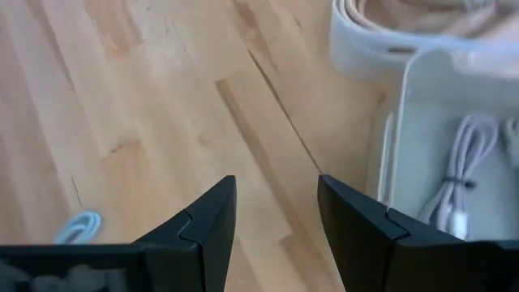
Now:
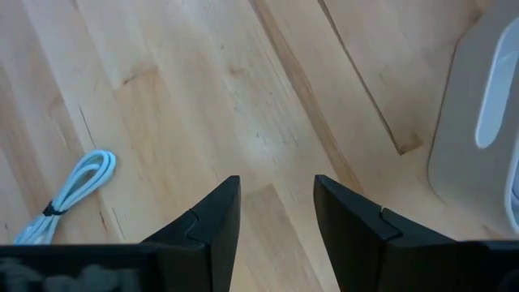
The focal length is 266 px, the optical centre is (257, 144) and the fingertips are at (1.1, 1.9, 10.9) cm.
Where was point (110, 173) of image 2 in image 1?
[95, 232]
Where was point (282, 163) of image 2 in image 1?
[242, 217]
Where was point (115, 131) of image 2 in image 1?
[102, 194]
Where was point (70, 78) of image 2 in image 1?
[64, 147]
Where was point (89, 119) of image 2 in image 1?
[78, 183]
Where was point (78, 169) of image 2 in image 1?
[65, 229]
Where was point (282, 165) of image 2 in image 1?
[241, 219]
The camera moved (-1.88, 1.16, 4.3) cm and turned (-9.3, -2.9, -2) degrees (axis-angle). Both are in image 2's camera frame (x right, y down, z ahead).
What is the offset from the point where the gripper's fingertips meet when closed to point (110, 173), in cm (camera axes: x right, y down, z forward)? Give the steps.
Same point in image 1: (95, 232)
Lens distortion: small
Corrected for the turn = (95, 232) rotated by (9.3, 2.9, 2) degrees = (116, 179)
Shift in x = 116 - 110 = 6 px, too small to triangulate
Estimated depth ~ 20.7 cm
Right of the camera ~ -11.6 cm
Down from the camera ~ 2.3 cm
Offset = (right, down, depth) - fingertips = (-11.6, 2.3, 20.7) - (1.1, 1.9, 10.9) = (-12.7, 0.4, 9.8) cm
Would closing now pinch that exact spot? no
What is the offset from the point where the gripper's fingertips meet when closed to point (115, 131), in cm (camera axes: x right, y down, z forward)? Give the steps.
Same point in image 1: (102, 194)
Lens distortion: small
Corrected for the turn = (102, 194) rotated by (9.3, 2.9, 2) degrees = (121, 145)
Shift in y = 145 - 131 = 14 px
Pixels from centre = 145 - 144 = 1 px
Depth = (focal length * move down - pixels from centre * move ahead) / shift = (266 * 1.16 - 1 * 4.3) / 14 = (308.56 - 4.3) / 14 = 304.26 / 14 = 21.7 cm
Right of the camera ~ -11.7 cm
Down from the camera ~ -1.0 cm
Offset = (right, down, depth) - fingertips = (-11.7, -1.0, 21.7) - (1.1, 1.9, 10.9) = (-12.8, -2.9, 10.8) cm
Would closing now pinch that exact spot? no
